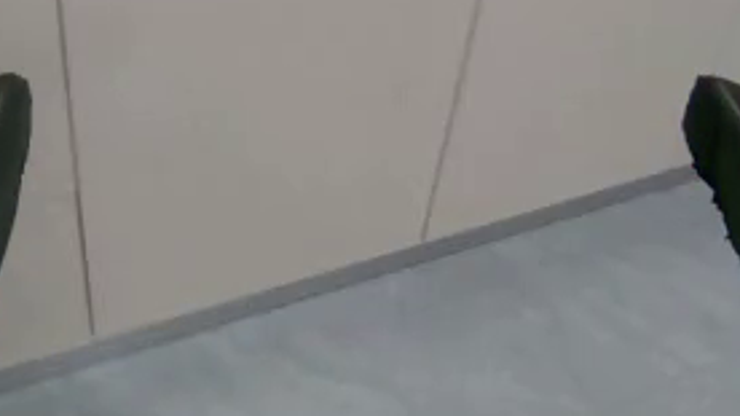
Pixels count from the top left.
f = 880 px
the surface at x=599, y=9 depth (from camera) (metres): 1.026
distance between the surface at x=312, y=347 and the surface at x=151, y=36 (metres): 0.503
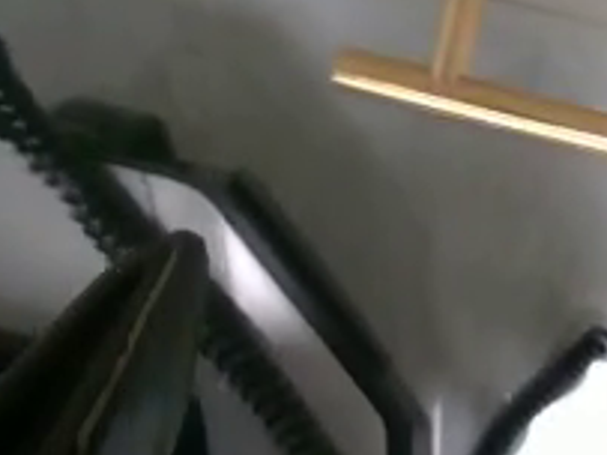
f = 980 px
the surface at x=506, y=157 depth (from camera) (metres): 0.705
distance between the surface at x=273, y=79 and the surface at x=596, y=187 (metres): 0.245
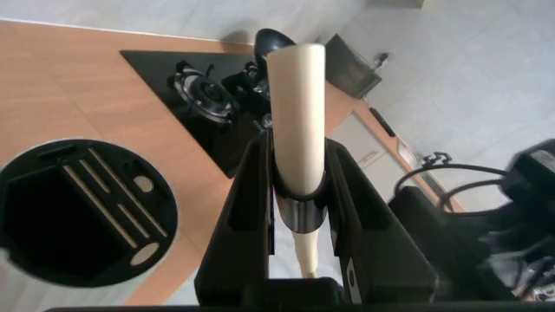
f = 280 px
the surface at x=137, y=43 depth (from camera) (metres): 0.672
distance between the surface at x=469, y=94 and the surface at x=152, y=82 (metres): 1.853
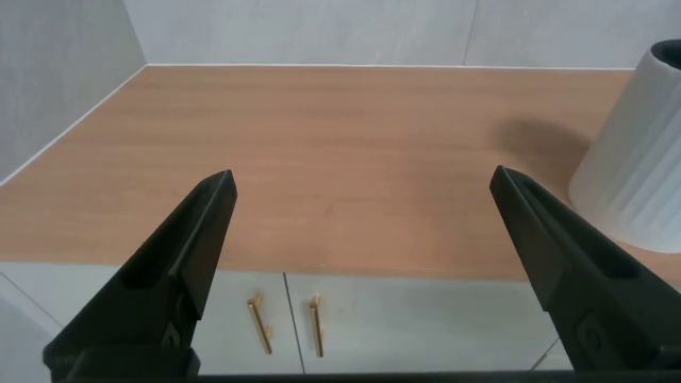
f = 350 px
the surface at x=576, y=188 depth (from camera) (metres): 0.471
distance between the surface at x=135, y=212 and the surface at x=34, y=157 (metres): 0.263
